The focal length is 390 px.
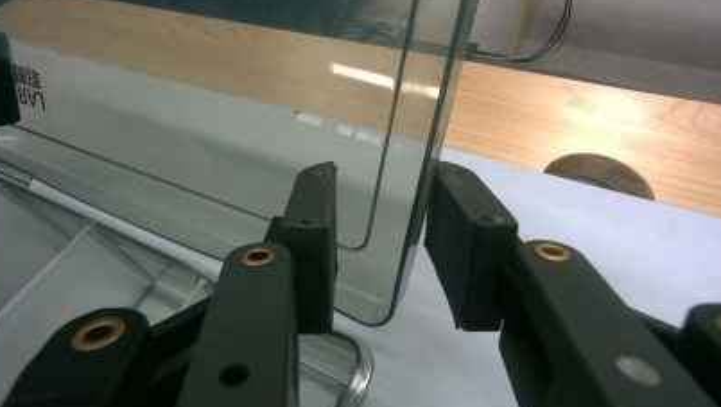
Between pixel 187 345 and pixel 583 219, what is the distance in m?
0.150

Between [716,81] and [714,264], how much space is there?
1460 millimetres

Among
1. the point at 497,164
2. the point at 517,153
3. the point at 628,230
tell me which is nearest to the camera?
the point at 628,230

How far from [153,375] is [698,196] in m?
0.229

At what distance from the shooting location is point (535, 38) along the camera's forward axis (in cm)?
138.1

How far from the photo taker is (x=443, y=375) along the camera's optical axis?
127 mm

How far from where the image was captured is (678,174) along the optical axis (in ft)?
0.629

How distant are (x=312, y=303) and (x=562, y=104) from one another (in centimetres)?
21.1

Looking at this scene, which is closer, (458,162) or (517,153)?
(458,162)

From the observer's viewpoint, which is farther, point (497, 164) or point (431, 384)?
point (497, 164)

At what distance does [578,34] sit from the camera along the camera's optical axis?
1384mm

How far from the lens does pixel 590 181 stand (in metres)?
0.197

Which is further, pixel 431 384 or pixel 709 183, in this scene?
pixel 709 183

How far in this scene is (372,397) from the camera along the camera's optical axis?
0.125 metres

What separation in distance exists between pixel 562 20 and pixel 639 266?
1390 mm

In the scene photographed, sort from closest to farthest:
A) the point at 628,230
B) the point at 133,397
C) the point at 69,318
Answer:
the point at 133,397 < the point at 69,318 < the point at 628,230

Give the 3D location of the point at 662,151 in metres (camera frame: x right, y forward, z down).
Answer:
(0.155, 0.201, -0.027)

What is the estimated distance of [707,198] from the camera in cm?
18.3

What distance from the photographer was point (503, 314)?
0.260ft

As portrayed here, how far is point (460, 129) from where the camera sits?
22.4cm

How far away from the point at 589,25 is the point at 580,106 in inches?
58.54

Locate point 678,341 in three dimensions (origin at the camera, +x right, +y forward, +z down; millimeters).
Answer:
(50, 61, 22)

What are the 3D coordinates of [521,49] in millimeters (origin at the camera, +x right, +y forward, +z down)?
(566, 1379, -545)
